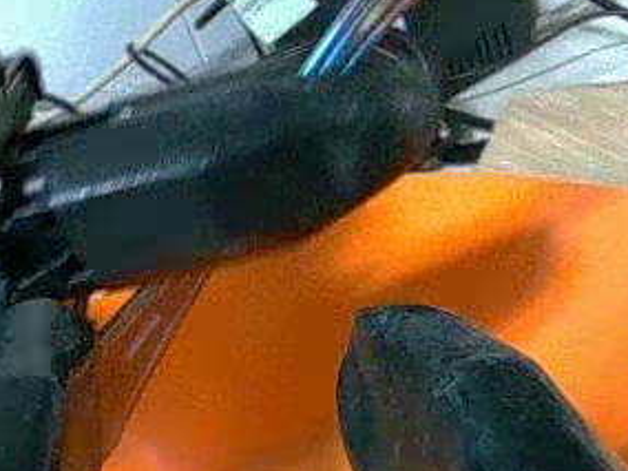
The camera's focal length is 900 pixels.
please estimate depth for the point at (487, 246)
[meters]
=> 0.239 meters
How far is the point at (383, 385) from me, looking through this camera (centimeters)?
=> 9.3 centimeters
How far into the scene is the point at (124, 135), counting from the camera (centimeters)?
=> 14.0 centimeters
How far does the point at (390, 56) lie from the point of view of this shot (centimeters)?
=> 14.7 centimeters
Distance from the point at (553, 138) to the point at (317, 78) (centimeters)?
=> 28.1 centimeters
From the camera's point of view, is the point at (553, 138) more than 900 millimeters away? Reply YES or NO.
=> NO
